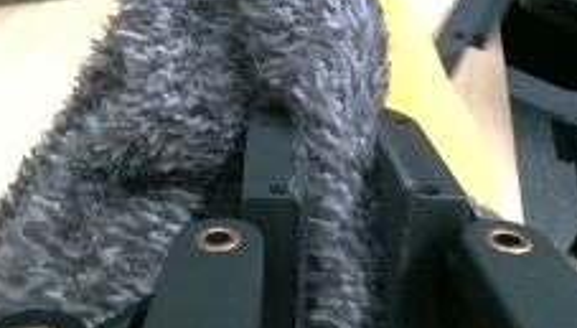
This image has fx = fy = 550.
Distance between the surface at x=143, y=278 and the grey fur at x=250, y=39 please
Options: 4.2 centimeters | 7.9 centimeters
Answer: 4.2 centimeters
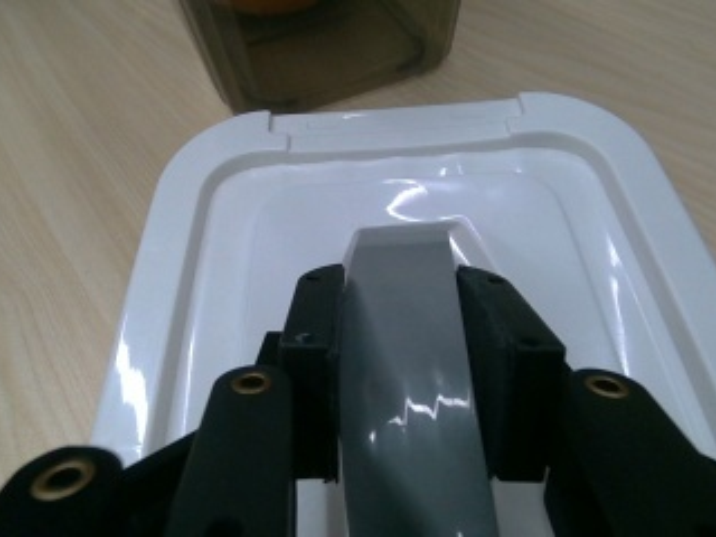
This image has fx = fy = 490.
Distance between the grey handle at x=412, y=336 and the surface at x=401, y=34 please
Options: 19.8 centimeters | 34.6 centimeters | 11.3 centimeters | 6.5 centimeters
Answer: 19.8 centimeters
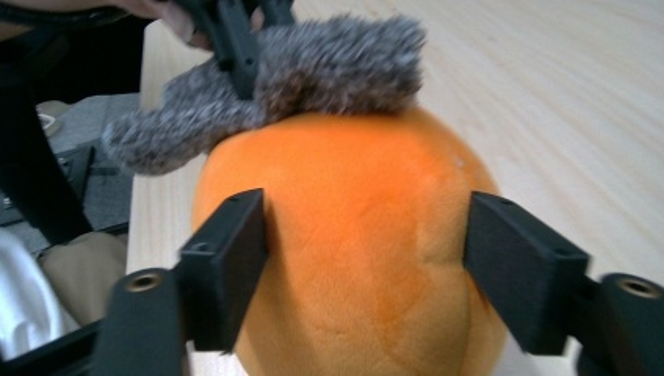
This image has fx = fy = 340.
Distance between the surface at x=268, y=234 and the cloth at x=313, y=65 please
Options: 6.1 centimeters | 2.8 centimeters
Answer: 6.1 centimeters
